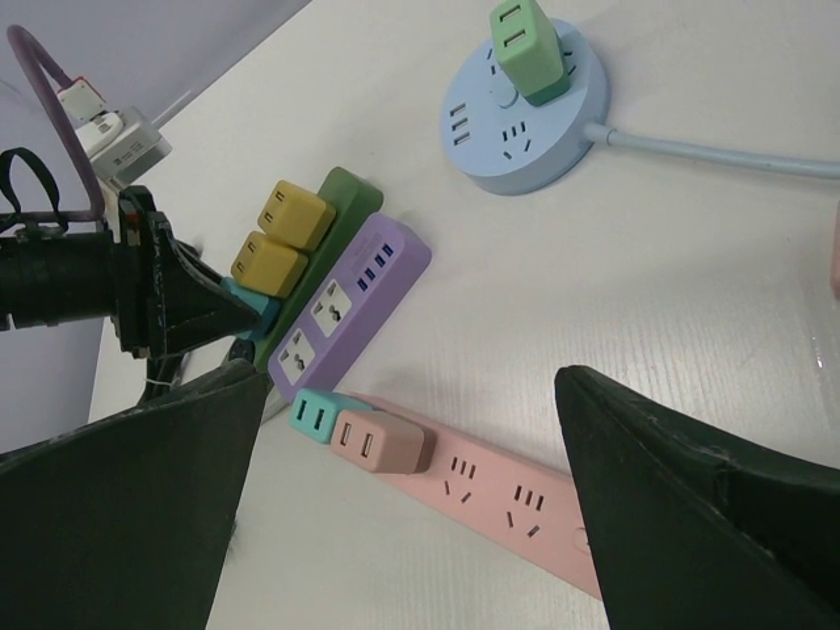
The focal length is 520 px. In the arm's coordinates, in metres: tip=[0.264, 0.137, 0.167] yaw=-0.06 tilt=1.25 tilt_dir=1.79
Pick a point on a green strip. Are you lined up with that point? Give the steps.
Green strip: pixel (355, 197)
Going straight down, the gripper lands at: (604, 413)
Gap right in the picture ≈ -0.167 m
Gap up in the picture ≈ 0.170 m
Picture right, in the arm's axes = (cos(yaw), sin(yaw)) = (cos(-0.06), sin(-0.06)) = (0.998, -0.060)
Picture up, in the arm's axes = (-sin(yaw), cos(yaw)) = (0.060, 0.998)
Move = gap right · picture right + gap up · picture up = -0.167 · (0.998, -0.060) + 0.170 · (0.060, 0.998) = (-0.156, 0.180) m
Goal = tip + move = (0.264, 0.137) + (-0.156, 0.180) = (0.108, 0.317) m
Length of the move = √((-0.156)² + 0.180²) = 0.238 m
Lined up (within 0.02 m)? 0.238 ≥ 0.02, so no
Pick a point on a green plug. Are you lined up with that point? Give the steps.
Green plug: pixel (526, 42)
Going straight down, the gripper lands at: (604, 413)
Gap right in the picture ≈ 0.004 m
Gap up in the picture ≈ 0.184 m
Picture right, in the arm's axes = (cos(yaw), sin(yaw)) = (cos(-0.06), sin(-0.06)) = (0.998, -0.060)
Picture up, in the arm's axes = (-sin(yaw), cos(yaw)) = (0.060, 0.998)
Move = gap right · picture right + gap up · picture up = 0.004 · (0.998, -0.060) + 0.184 · (0.060, 0.998) = (0.015, 0.183) m
Goal = tip + move = (0.264, 0.137) + (0.015, 0.183) = (0.279, 0.320) m
Length of the move = √(0.015² + 0.183²) = 0.184 m
Lined up (within 0.02 m)? 0.184 ≥ 0.02, so no
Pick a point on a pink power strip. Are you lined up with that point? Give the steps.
Pink power strip: pixel (508, 498)
Going straight down, the gripper lands at: (604, 413)
Gap right in the picture ≈ -0.044 m
Gap up in the picture ≈ -0.043 m
Picture right, in the arm's axes = (cos(yaw), sin(yaw)) = (cos(-0.06), sin(-0.06)) = (0.998, -0.060)
Picture up, in the arm's axes = (-sin(yaw), cos(yaw)) = (0.060, 0.998)
Move = gap right · picture right + gap up · picture up = -0.044 · (0.998, -0.060) + (-0.043) · (0.060, 0.998) = (-0.046, -0.040) m
Goal = tip + move = (0.264, 0.137) + (-0.046, -0.040) = (0.218, 0.097) m
Length of the move = √((-0.046)² + (-0.040)²) = 0.061 m
Lined up (within 0.02 m)? 0.061 ≥ 0.02, so no
